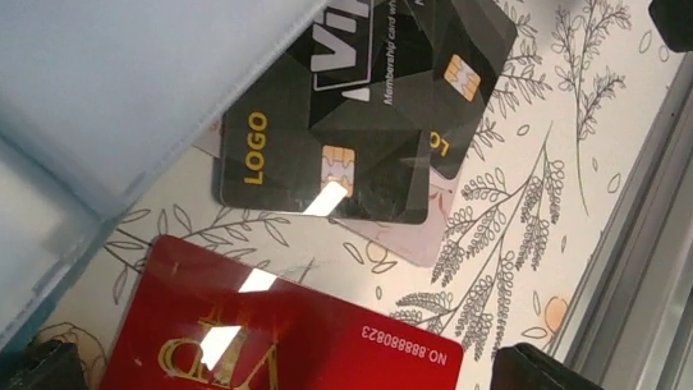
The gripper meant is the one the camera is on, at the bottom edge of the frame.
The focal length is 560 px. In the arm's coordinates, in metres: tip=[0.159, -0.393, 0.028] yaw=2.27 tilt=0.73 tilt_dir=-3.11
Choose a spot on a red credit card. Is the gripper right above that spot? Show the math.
Red credit card: pixel (270, 386)
Spot straight below the gripper: (239, 353)
Error right in the image ≈ 0.007 m
Error up in the image ≈ -0.007 m
Image right, in the arm's axes = (cos(yaw), sin(yaw)) = (cos(2.27), sin(2.27)) = (-0.644, 0.765)
Image up, in the arm's axes = (-sin(yaw), cos(yaw)) = (-0.765, -0.644)
Move = error right × image right + error up × image up = 0.007 × (-0.644, 0.765) + (-0.007) × (-0.765, -0.644) = (0.001, 0.010) m
New position = tip + move = (0.159, -0.393) + (0.001, 0.010) = (0.160, -0.383) m
Distance to move = √(0.001² + 0.010²) = 0.010 m
Lined up (within 0.02 m)? 0.010 < 0.02, so yes
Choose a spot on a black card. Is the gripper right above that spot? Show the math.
Black card: pixel (326, 125)
Spot straight below the gripper: (239, 353)
Error right in the image ≈ 0.019 m
Error up in the image ≈ 0.049 m
Image right, in the arm's axes = (cos(yaw), sin(yaw)) = (cos(2.27), sin(2.27)) = (-0.644, 0.765)
Image up, in the arm's axes = (-sin(yaw), cos(yaw)) = (-0.765, -0.644)
Move = error right × image right + error up × image up = 0.019 × (-0.644, 0.765) + 0.049 × (-0.765, -0.644) = (-0.050, -0.017) m
New position = tip + move = (0.159, -0.393) + (-0.050, -0.017) = (0.109, -0.410) m
Distance to move = √((-0.050)² + (-0.017)²) = 0.053 m
Lined up (within 0.02 m)? 0.053 ≥ 0.02, so no
